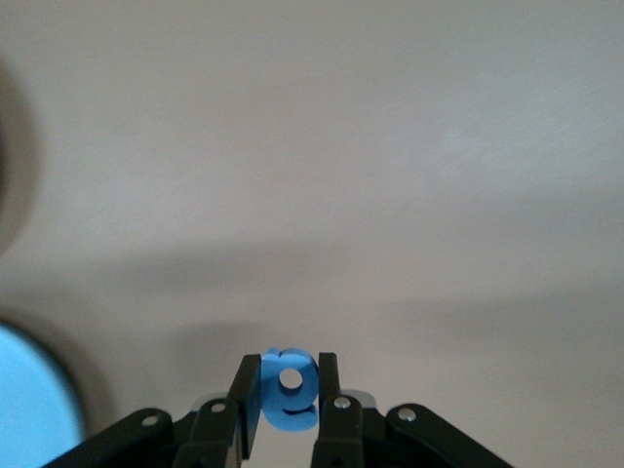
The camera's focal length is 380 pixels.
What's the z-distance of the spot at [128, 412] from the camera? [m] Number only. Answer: 0.292
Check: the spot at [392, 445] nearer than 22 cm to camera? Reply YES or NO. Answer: YES
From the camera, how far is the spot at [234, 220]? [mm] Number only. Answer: 273
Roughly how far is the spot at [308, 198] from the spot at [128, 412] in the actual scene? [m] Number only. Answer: 0.218
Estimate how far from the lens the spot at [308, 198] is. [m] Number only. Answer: 0.268
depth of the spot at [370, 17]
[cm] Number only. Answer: 25.4
